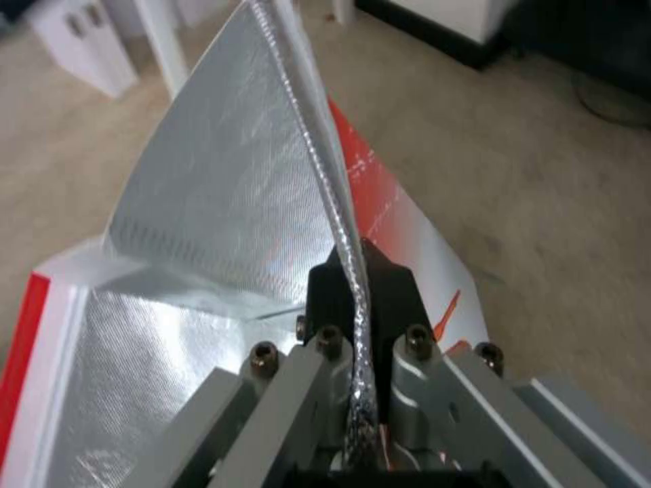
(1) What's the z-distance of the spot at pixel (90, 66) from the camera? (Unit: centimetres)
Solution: About 94.5 centimetres
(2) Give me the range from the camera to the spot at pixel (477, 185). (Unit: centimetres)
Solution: About 64.4 centimetres
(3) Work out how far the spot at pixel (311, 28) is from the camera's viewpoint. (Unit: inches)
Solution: About 40.5 inches
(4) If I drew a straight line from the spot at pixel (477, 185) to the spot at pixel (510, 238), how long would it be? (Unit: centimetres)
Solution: About 10.7 centimetres
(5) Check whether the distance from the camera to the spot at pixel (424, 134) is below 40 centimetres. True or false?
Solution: False
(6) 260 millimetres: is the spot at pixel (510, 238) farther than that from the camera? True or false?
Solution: True
